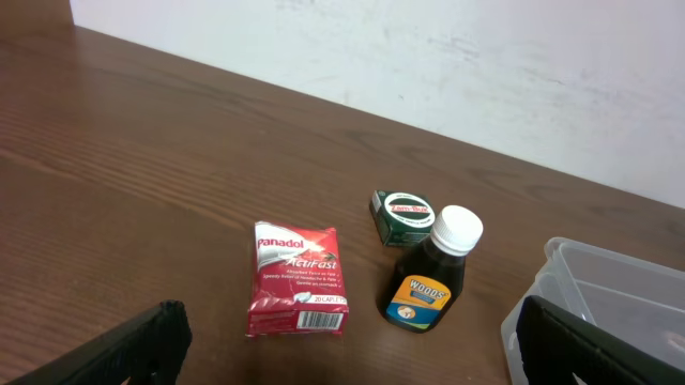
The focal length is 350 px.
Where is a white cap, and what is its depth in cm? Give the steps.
Pixel: (457, 226)
Edges: (435, 220), (477, 241)
Span in the image = √((477 − 435)² + (241 − 220)²) = 47 px
Real span ≈ 3.0 cm
Distance from the camera = focal length × real span ÷ span in the image = 350 × 3.0 ÷ 47 = 22.3 cm
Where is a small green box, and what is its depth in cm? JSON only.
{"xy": [402, 213], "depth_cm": 35.9}
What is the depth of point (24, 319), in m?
0.219
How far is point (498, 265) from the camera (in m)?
0.376
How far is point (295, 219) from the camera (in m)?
0.355
